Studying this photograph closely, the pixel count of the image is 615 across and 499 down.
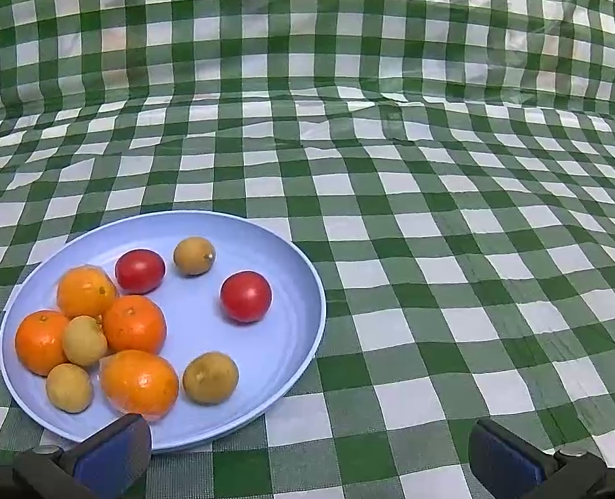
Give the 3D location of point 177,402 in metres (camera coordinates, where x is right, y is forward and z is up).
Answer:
(-0.071, 0.250, -0.082)

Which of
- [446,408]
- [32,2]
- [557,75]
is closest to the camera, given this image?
[446,408]

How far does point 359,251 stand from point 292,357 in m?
0.131

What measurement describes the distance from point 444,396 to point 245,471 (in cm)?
11.9

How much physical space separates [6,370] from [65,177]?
0.272 meters

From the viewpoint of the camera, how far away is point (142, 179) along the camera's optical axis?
1.471 feet

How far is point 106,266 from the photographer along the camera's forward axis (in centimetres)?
33.8

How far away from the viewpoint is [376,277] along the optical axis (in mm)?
354

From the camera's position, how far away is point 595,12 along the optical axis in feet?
2.052

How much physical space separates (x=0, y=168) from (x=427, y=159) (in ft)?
1.555

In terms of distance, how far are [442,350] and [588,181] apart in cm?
36.3

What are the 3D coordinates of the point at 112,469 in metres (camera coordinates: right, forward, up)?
(-0.047, 0.101, -0.051)

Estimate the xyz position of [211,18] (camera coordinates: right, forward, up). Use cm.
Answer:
(-12.6, 58.9, 30.9)

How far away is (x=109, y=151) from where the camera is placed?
504 mm

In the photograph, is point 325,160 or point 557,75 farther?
point 557,75

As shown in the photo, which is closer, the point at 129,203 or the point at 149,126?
the point at 129,203

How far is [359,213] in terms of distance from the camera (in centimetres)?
42.1

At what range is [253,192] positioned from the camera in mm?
433

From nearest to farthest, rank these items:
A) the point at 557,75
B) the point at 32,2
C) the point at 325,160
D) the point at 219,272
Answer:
the point at 219,272
the point at 325,160
the point at 32,2
the point at 557,75

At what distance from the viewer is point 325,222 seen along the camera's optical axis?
409 mm

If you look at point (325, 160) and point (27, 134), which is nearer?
point (325, 160)

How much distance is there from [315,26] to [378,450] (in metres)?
0.559

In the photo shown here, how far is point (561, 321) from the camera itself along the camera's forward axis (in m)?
0.317
